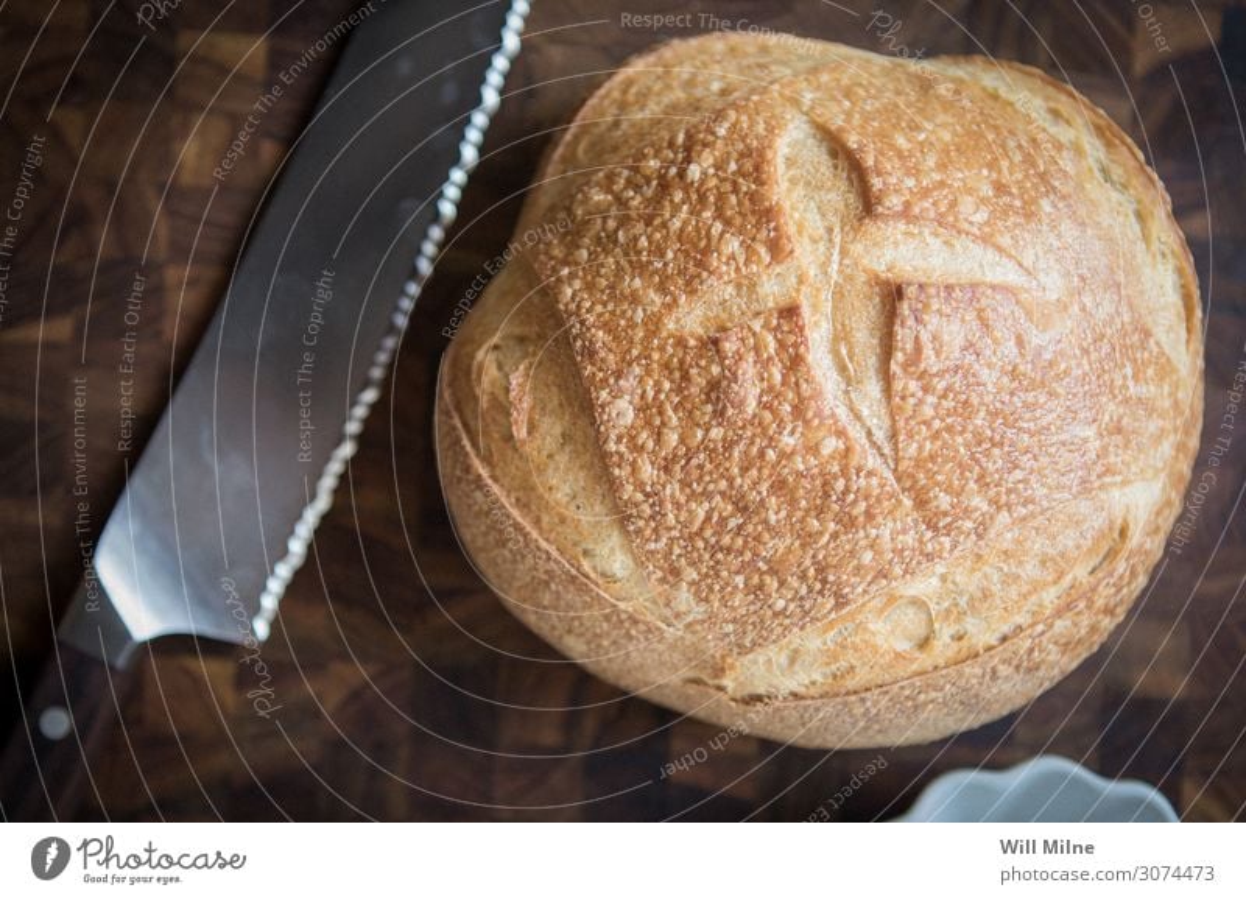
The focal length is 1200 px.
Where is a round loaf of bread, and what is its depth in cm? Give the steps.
Position in the image: (829, 390)
Edge pixels: (443, 477), (1196, 303)
Span in pixels = √((1196 − 443)² + (477 − 303)²) = 773 px
Actual span ≈ 22.0 cm
Depth = focal length × actual span / span in pixels = 1200 × 22.0 / 773 = 34.2 cm
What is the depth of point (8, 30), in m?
0.36
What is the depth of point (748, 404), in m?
0.33
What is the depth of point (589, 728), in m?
0.39
